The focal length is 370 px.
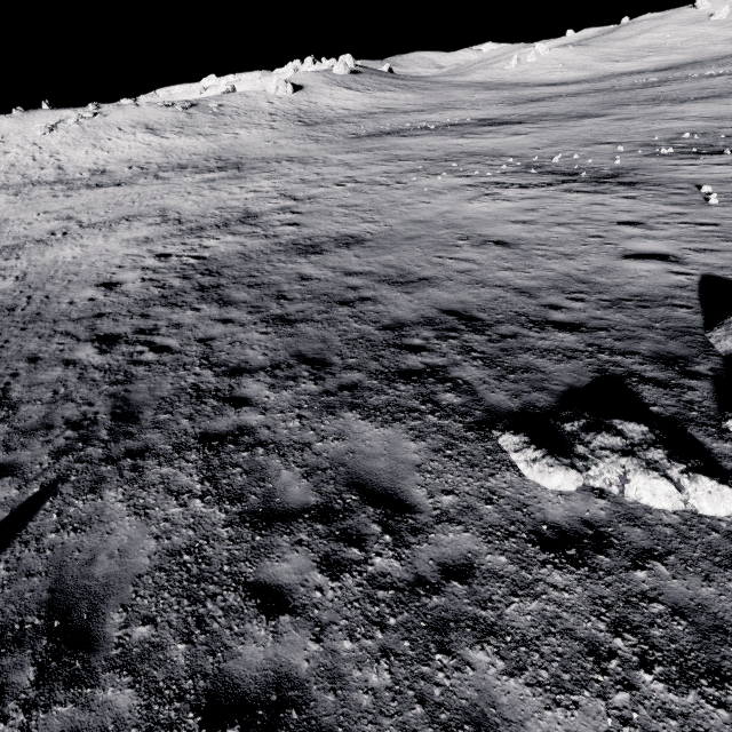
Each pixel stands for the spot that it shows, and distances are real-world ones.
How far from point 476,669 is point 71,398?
371 inches

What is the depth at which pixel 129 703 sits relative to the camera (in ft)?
12.3

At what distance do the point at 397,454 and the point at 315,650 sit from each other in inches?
113

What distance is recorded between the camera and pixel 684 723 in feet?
10.6

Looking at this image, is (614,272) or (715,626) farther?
(614,272)

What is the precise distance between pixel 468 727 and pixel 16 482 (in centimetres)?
770

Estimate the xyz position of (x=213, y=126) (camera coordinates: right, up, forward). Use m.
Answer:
(-19.75, 31.00, 47.34)

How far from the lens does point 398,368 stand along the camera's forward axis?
812 centimetres

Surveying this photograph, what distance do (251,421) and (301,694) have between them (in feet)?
14.4

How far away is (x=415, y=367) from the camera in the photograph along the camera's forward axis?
8.09 meters

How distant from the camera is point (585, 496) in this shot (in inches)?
201

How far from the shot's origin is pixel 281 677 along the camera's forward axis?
3822 mm

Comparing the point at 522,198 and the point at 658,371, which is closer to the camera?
the point at 658,371

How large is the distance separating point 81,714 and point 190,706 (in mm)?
1111

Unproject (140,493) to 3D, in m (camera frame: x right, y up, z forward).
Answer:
(-3.66, -2.07, 5.93)

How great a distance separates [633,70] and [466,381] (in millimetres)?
98884

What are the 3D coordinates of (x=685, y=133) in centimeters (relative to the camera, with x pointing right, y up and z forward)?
(2088, 1520, 2391)

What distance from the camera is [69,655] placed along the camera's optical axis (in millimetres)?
4137

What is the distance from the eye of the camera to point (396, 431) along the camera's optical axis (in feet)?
21.4

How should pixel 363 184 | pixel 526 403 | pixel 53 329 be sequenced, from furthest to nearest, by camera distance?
pixel 363 184 > pixel 53 329 > pixel 526 403

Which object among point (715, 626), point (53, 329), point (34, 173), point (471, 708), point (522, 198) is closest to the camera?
point (471, 708)

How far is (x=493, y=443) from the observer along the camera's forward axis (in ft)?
19.9

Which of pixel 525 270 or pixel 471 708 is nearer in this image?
pixel 471 708
